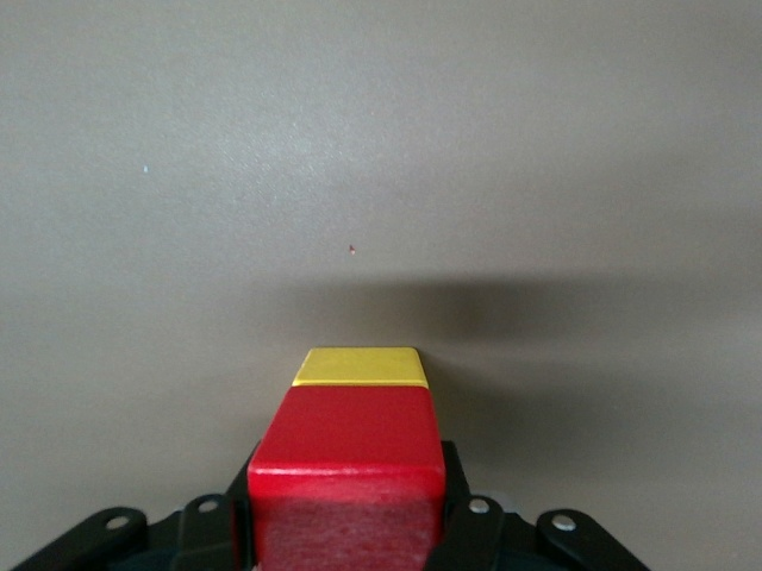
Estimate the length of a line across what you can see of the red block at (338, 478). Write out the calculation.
Real size ≈ 5.0 cm
Endpoints: (249, 478), (444, 478)
Size in pixels = 444 − 249 = 195 px
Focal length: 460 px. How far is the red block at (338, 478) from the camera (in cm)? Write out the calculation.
Depth = focal length × real size / size in pixels = 460 × 5.0 / 195 = 11.8 cm
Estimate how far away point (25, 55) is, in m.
0.19
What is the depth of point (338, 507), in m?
0.12
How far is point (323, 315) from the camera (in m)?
0.21
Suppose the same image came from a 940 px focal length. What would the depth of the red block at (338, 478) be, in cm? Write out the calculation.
Depth = focal length × real size / size in pixels = 940 × 5.0 / 195 = 24.1 cm
